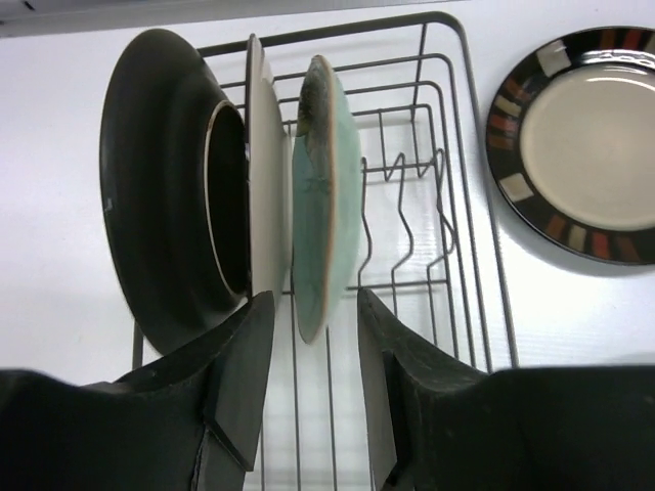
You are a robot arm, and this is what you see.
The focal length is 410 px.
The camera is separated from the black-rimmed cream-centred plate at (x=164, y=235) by 0.198 meters.
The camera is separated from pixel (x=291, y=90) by 0.440 meters.
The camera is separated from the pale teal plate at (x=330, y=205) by 0.203 meters.
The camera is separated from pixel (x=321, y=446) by 0.347 meters.
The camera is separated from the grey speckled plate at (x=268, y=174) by 0.224 meters.
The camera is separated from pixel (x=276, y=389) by 0.365 meters.
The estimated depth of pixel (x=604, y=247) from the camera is 0.334 meters.
